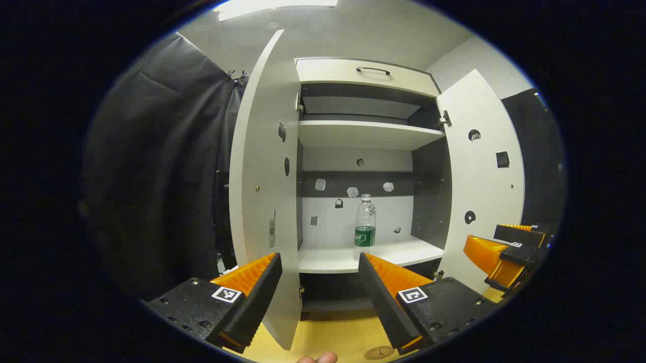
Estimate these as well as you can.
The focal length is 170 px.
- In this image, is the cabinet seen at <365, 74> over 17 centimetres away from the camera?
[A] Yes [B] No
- A
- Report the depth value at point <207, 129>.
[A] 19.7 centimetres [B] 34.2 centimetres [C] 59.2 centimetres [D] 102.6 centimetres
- C
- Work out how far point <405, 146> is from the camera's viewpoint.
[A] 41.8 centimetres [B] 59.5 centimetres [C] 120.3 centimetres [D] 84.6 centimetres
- B
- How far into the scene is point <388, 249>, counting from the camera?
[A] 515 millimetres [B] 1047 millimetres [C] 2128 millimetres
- A
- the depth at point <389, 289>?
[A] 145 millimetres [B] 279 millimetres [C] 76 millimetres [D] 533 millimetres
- C
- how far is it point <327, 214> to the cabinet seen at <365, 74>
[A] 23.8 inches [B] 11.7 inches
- A
